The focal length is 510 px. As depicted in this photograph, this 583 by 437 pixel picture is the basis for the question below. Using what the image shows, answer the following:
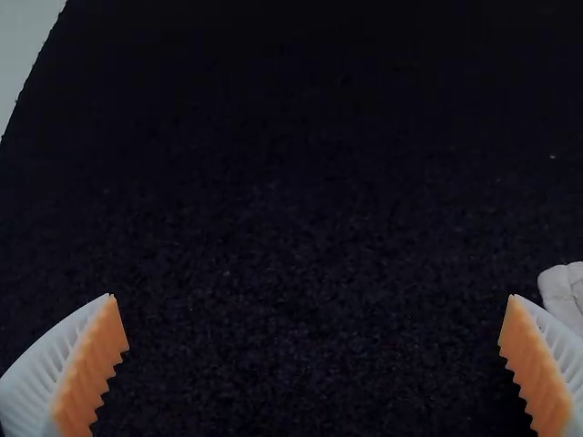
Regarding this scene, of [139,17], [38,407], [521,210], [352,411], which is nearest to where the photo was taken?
[38,407]

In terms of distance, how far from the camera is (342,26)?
11.75 inches

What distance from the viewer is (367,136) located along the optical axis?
0.24 metres

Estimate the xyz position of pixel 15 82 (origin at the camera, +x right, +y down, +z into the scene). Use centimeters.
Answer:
(-22.5, -10.8, 29.1)

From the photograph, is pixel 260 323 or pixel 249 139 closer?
pixel 260 323

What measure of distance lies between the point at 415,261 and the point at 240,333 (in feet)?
0.25

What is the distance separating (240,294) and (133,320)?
4.7cm

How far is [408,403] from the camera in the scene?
0.561 ft

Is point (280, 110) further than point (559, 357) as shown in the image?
Yes

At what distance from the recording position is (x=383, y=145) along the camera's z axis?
0.24 m

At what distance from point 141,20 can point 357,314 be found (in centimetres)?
26.5

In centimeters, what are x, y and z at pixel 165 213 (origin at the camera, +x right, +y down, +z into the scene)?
(-6.9, -0.6, 21.9)

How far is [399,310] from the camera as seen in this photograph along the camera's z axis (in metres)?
0.19

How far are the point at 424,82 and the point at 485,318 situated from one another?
0.465 ft

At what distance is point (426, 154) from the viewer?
0.24 metres

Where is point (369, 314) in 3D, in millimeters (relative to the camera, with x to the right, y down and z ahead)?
(20, 34, 191)

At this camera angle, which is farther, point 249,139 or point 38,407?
point 249,139

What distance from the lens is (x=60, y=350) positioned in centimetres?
8.7

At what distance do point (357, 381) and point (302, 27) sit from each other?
22.2 cm

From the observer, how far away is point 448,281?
0.20 metres

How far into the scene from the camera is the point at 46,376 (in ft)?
0.26

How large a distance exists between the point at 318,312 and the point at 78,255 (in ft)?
0.37

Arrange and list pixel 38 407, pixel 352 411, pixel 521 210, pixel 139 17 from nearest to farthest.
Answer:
pixel 38 407 → pixel 352 411 → pixel 521 210 → pixel 139 17
